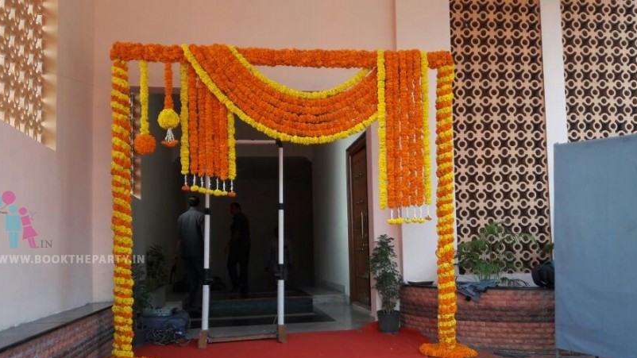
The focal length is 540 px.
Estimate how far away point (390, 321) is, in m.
5.84
